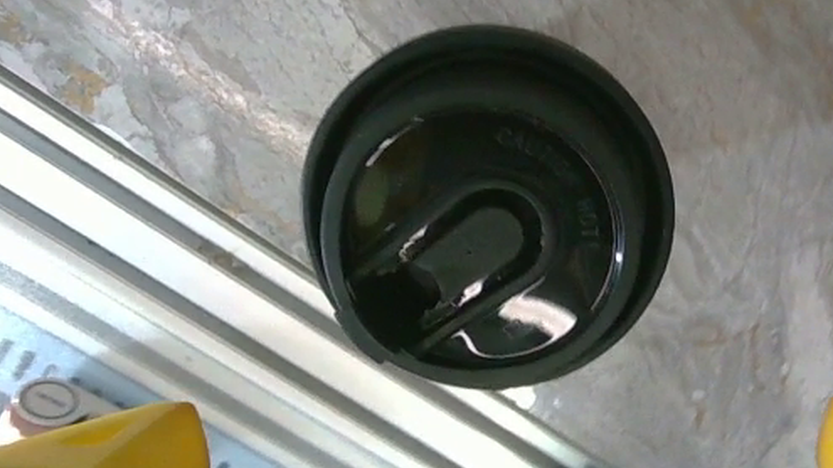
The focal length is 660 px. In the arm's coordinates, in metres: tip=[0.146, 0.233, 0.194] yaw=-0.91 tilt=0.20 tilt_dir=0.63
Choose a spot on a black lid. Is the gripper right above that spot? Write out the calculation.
Black lid: at (488, 194)
Going straight down, the gripper lands at: (510, 285)
Gap right in the image ~ -0.004 m
Gap up in the image ~ 0.021 m
Image right, in the arm's axes = (cos(yaw), sin(yaw)) = (cos(-0.91), sin(-0.91)) = (0.614, -0.790)
Image up, in the arm's axes = (-sin(yaw), cos(yaw)) = (0.790, 0.614)
Move = gap right * image right + gap up * image up = -0.004 * (0.614, -0.790) + 0.021 * (0.790, 0.614) = (0.014, 0.016) m
Target = tip + move = (0.146, 0.233) + (0.014, 0.016) = (0.160, 0.249) m
Distance to move = sqrt(0.014**2 + 0.016**2) = 0.021 m
Lined up (within 0.02 m)? 0.021 >= 0.02, so no
